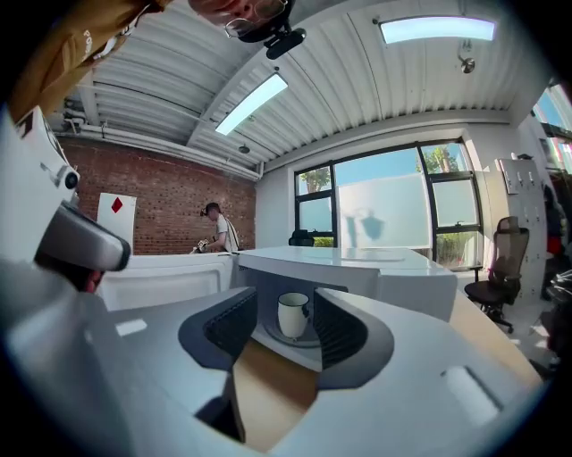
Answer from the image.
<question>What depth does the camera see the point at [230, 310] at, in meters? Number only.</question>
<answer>0.065</answer>
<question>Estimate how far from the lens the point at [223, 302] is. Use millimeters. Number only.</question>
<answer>67</answer>
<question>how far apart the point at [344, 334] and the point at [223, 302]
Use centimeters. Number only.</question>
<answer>6.8</answer>
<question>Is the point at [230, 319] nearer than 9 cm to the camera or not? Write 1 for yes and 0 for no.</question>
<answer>1</answer>
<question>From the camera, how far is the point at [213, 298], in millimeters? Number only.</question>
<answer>68</answer>
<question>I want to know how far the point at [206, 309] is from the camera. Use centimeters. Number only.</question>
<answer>5.7</answer>
